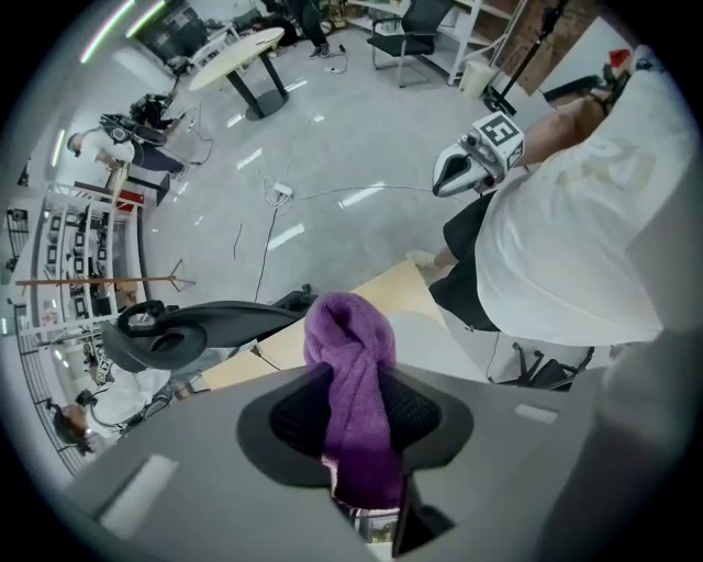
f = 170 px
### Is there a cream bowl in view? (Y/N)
N.

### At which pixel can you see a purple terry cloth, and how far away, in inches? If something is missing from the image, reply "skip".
(x=349, y=328), 4 in

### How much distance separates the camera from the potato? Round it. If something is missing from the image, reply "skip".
skip

